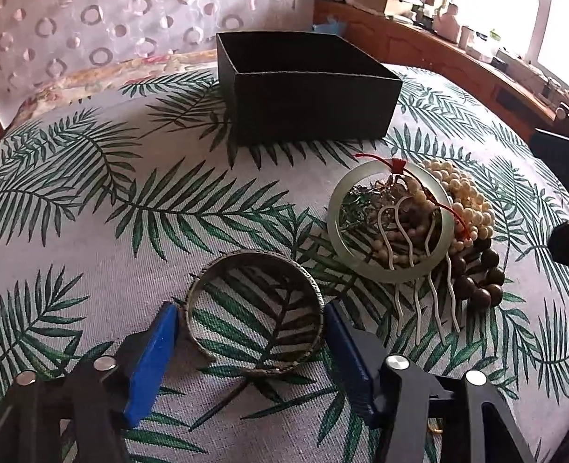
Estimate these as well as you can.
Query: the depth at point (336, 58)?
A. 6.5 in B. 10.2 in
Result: B. 10.2 in
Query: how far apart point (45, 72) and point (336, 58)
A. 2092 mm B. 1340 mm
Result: A. 2092 mm
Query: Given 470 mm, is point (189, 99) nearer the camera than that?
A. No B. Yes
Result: B. Yes
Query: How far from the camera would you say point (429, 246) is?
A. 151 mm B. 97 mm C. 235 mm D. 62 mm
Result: A. 151 mm
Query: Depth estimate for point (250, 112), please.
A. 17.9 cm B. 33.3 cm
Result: A. 17.9 cm
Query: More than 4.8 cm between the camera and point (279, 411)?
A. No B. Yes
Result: B. Yes
